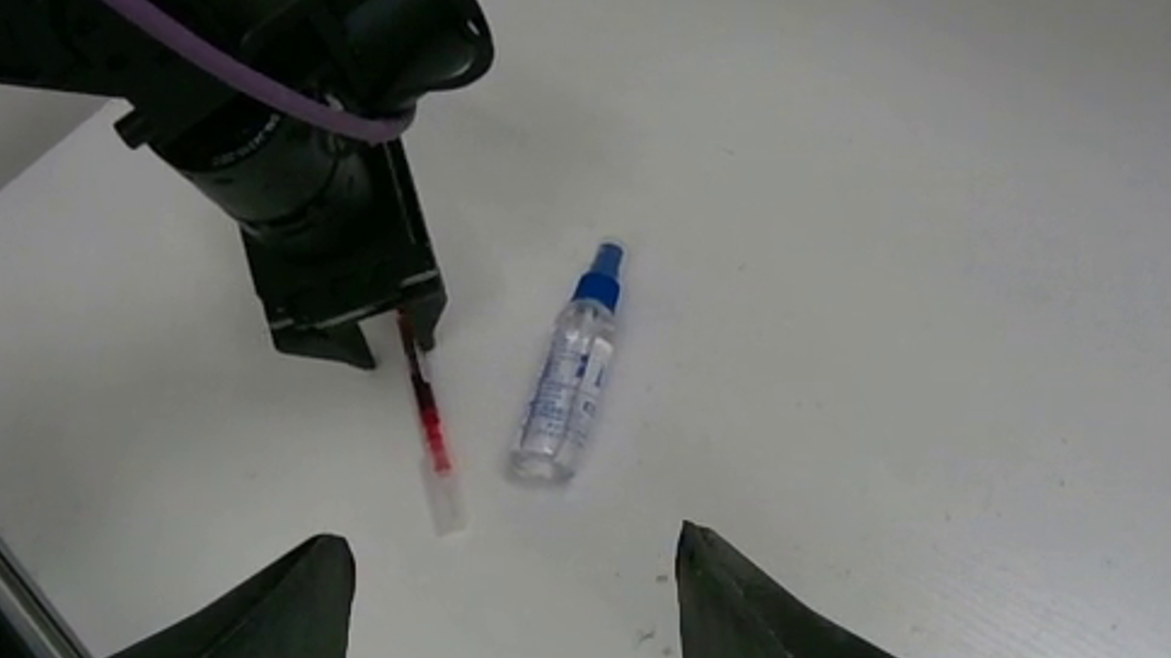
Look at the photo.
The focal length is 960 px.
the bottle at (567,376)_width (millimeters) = 32
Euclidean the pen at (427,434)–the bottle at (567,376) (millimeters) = 79
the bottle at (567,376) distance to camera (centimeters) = 46.1
